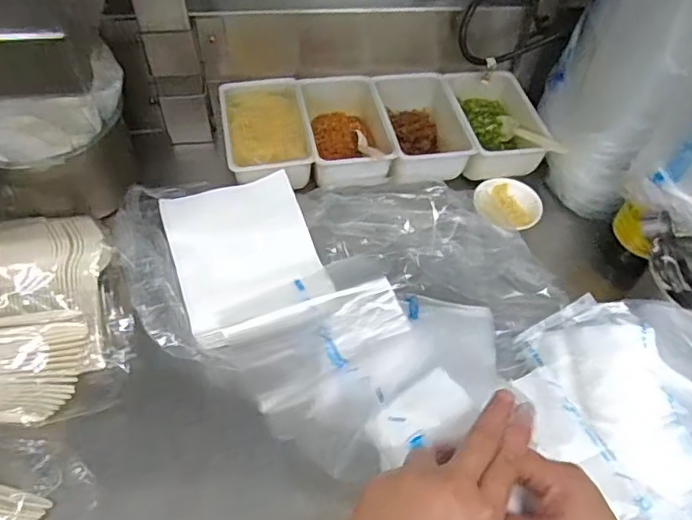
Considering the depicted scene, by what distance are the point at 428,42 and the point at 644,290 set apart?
1.235 feet

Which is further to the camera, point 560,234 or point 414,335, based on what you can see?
point 560,234

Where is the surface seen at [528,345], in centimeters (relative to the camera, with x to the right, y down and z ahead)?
(16.7, 7.8, 51.4)

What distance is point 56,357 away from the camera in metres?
0.47

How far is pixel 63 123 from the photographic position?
494 mm

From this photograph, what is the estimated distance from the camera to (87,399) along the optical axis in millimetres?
476

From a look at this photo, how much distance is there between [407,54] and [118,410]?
1.673 ft

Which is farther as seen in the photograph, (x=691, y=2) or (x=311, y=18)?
(x=311, y=18)

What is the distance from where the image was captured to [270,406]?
49.2cm

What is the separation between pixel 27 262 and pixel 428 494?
1.389 feet

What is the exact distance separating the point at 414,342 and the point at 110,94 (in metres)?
0.37

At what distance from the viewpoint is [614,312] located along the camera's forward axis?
509mm

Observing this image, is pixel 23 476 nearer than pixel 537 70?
Yes

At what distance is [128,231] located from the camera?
1.762 feet

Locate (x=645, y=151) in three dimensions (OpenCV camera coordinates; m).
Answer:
(0.278, -0.101, 0.520)

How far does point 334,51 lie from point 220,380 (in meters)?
0.41

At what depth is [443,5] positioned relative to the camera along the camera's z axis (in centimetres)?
63.6

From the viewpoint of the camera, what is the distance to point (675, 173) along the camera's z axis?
1.609 ft

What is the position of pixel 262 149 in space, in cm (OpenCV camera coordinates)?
(-8.7, -11.5, 58.2)

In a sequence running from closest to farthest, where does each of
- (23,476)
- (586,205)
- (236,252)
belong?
(23,476) < (236,252) < (586,205)

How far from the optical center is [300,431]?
18.04 inches

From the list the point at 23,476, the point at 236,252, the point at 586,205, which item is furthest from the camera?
the point at 586,205

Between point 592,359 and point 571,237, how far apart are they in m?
0.19
